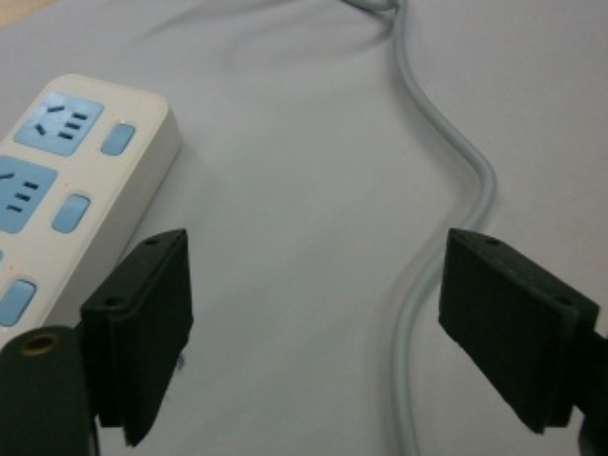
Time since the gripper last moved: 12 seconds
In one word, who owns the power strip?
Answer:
Unknown
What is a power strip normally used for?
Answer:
Plugging in several electrical devices
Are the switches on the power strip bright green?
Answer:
No, the switches are blue.
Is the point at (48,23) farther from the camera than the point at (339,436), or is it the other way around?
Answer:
The point at (48,23).
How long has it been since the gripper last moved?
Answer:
12 seconds
